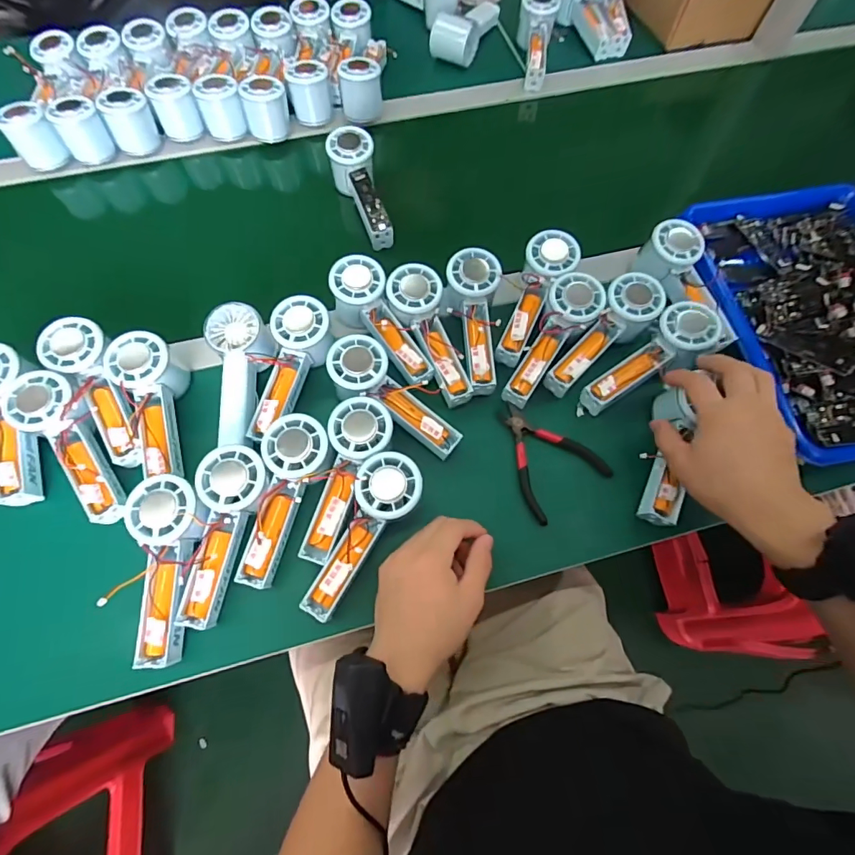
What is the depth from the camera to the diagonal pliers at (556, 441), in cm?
45.6
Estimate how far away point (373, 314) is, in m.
0.460
